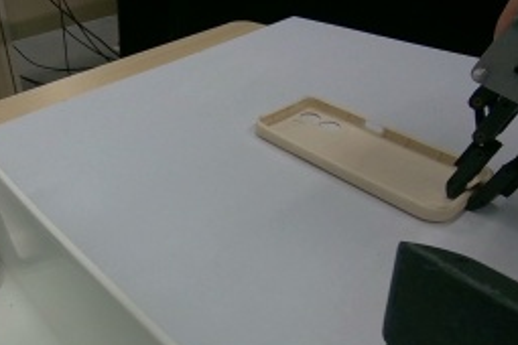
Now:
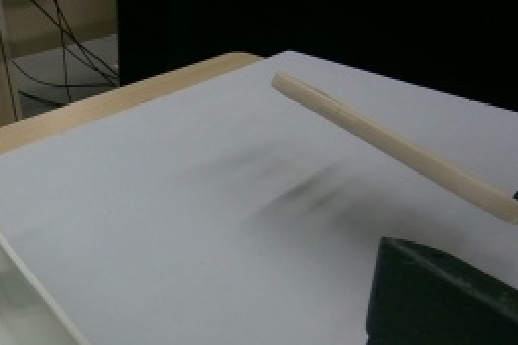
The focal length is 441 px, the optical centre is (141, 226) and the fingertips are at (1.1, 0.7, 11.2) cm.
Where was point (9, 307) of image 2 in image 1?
[17, 261]
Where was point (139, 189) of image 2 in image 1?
[146, 151]
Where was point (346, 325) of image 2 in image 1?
[360, 288]
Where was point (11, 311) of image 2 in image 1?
[20, 265]
